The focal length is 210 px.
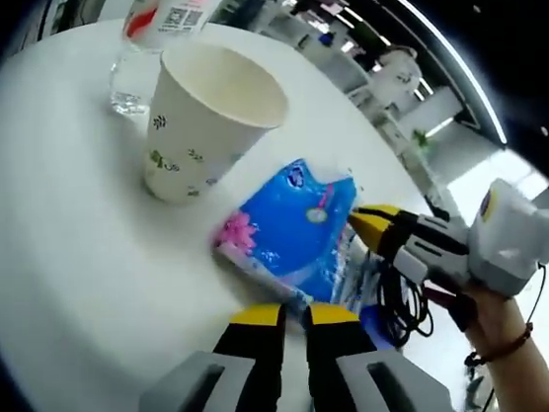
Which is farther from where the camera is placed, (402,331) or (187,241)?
(402,331)

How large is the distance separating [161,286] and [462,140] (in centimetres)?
559.3

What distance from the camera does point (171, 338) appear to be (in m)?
0.081

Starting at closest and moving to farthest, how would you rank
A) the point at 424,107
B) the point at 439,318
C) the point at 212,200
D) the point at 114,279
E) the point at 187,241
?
1. the point at 114,279
2. the point at 187,241
3. the point at 212,200
4. the point at 439,318
5. the point at 424,107

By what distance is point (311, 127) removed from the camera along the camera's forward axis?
30.8 cm

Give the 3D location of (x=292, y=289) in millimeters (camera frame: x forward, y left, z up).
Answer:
(114, -10, -48)

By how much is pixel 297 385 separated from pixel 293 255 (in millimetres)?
93

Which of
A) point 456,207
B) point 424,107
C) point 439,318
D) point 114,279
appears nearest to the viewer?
point 114,279

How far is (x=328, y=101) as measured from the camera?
1.555 ft

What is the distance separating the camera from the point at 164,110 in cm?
6.6

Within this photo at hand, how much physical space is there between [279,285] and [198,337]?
0.056 meters

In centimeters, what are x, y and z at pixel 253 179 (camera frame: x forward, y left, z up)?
(17.5, 1.8, 2.2)

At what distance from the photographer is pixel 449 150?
3424 millimetres

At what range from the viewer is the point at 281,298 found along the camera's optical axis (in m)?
0.122

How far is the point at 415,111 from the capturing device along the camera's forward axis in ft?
12.725

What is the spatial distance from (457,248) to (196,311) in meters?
0.207

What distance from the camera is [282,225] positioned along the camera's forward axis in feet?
0.491

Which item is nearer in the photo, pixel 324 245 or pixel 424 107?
pixel 324 245

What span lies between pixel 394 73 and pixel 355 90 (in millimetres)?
943

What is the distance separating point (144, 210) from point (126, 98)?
0.112 metres

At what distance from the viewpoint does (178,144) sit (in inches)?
2.97

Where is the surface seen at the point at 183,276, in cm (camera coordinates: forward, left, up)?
(10.4, 5.1, -3.8)
